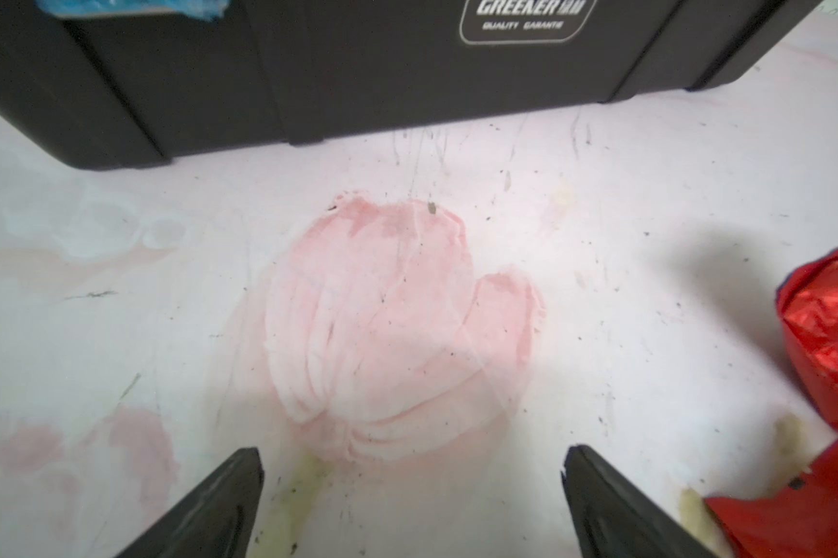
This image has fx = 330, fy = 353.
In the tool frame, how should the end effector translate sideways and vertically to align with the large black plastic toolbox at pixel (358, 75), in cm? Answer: left: 2.3, up: 9.9
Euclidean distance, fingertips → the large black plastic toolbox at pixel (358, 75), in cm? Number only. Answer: 13.8
